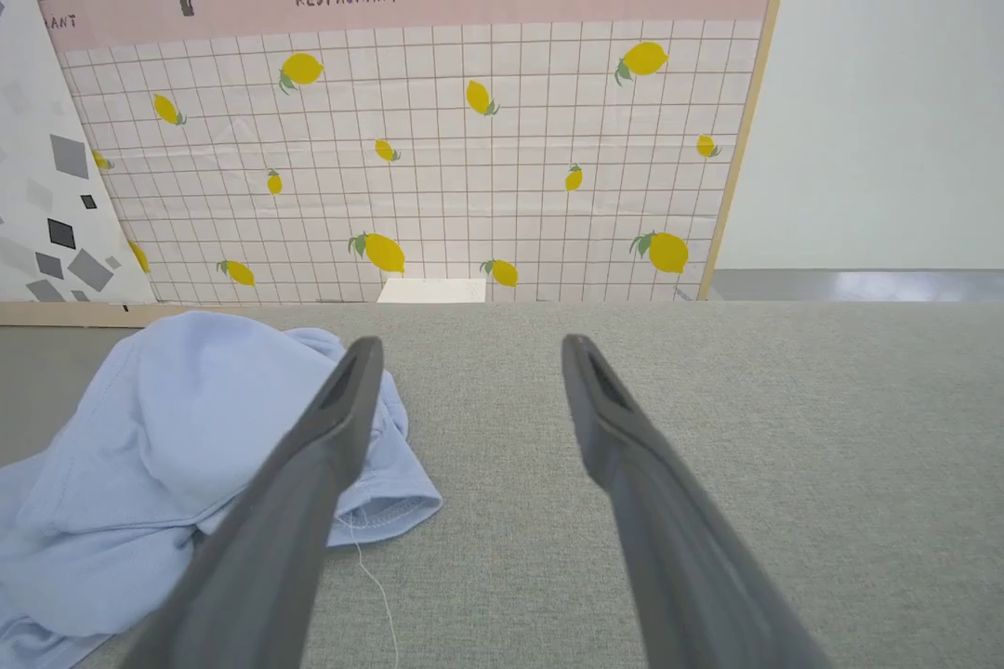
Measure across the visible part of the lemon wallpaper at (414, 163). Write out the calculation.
Physical span ~ 125.2 cm
Opposite edges: (99, 168), (729, 159)
Span in pixels = sqrt((729 - 99)**2 + (168 - 159)**2) = 630 px
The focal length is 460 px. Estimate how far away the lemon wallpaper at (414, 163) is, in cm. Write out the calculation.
Distance from the camera = focal length * physical span / span in pixels = 460 * 125.2 / 630 = 91.4 cm
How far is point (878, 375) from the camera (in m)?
0.329
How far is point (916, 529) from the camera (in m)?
0.223
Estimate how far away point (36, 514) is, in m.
0.219
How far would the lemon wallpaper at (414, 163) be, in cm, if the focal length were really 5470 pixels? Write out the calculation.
Distance from the camera = focal length * physical span / span in pixels = 5470 * 125.2 / 630 = 1087.1 cm
